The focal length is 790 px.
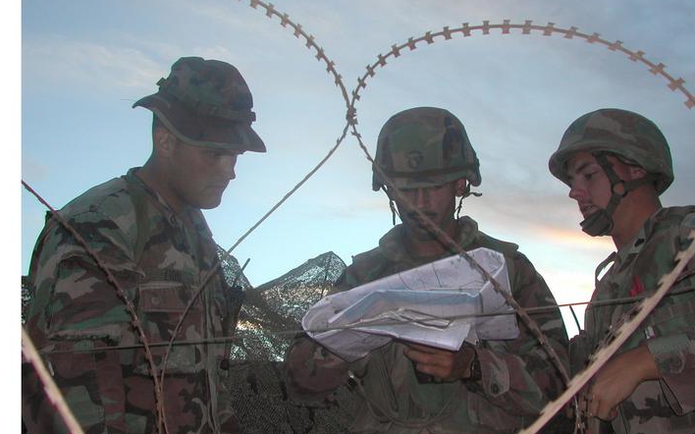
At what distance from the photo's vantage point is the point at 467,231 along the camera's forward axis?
422cm

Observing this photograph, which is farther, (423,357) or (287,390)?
(287,390)

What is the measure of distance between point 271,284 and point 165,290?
1434mm

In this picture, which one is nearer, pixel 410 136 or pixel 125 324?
pixel 125 324

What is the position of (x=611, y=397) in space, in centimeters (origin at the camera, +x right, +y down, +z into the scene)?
(99, 68, 294)

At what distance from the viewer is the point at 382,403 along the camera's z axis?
3.87 metres

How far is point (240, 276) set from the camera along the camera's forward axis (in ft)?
14.8

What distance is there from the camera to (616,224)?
3.62 metres

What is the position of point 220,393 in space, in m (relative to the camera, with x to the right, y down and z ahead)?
(-0.64, 0.88, 4.01)

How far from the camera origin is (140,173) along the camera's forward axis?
3.91 meters

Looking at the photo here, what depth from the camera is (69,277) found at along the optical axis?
3238mm

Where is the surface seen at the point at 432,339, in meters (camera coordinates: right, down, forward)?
(0.31, 0.45, 2.88)

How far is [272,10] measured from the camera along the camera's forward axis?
9.03 ft

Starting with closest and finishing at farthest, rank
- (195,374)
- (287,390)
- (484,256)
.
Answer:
(484,256) < (195,374) < (287,390)

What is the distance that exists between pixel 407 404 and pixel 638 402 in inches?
44.6

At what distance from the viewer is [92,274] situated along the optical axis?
10.8ft

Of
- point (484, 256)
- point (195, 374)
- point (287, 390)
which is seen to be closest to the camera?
point (484, 256)

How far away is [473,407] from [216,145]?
1.80m

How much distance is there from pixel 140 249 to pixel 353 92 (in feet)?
4.12

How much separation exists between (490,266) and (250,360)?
6.87ft

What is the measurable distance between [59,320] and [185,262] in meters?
0.72

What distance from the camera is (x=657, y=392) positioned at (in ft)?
10.2

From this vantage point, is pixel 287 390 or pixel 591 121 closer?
pixel 591 121
